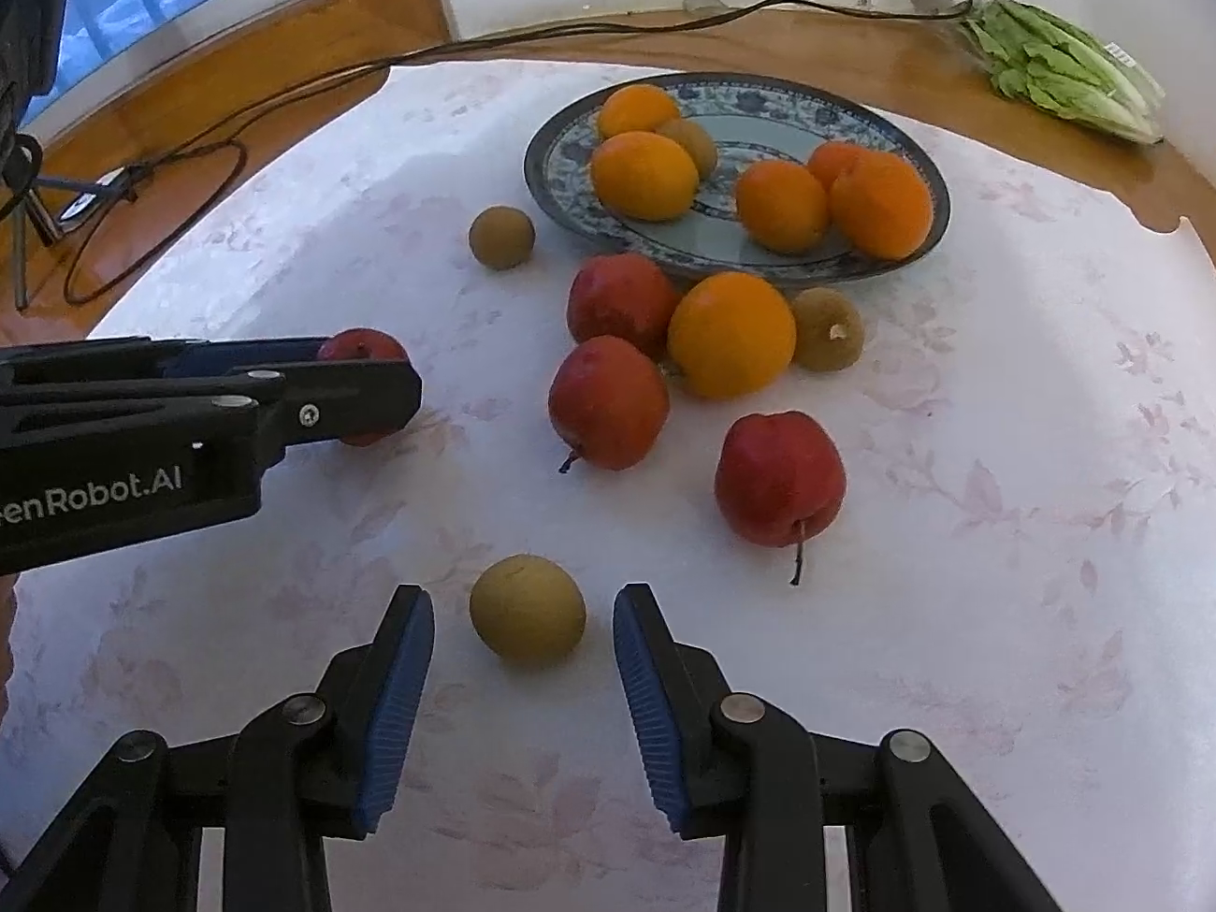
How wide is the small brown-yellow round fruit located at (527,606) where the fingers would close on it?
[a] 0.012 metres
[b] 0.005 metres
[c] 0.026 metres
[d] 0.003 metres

c

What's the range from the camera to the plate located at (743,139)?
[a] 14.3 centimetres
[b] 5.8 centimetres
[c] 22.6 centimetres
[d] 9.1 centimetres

c

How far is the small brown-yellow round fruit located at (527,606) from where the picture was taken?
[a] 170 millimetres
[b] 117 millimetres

b

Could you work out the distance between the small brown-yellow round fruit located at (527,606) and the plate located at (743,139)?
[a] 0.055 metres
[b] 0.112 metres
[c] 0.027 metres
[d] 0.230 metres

d

